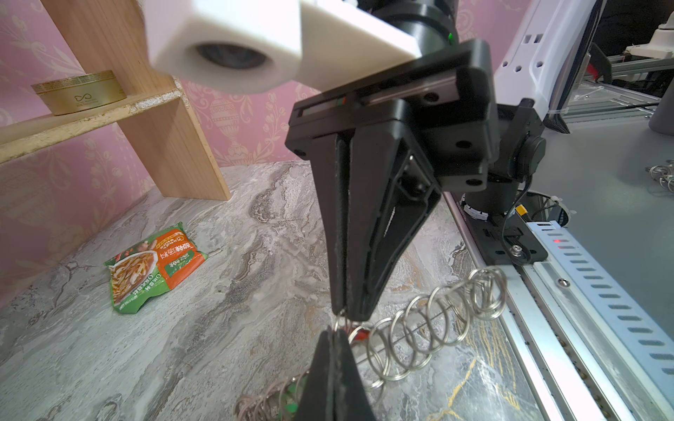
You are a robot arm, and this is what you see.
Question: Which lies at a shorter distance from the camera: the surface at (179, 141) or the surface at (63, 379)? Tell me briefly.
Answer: The nearer one is the surface at (63, 379).

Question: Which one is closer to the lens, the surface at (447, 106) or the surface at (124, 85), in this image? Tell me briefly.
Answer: The surface at (447, 106) is closest.

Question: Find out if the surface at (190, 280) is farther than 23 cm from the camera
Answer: yes

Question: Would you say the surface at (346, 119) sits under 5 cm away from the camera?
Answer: no

